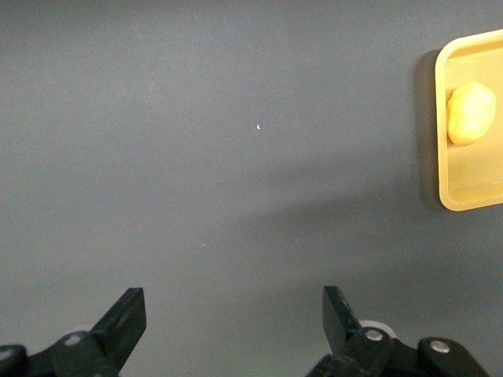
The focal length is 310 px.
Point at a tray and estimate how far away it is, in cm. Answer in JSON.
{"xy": [470, 169], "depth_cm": 50.5}
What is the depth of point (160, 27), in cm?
43.8
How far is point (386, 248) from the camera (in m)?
0.54
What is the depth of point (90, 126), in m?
0.47
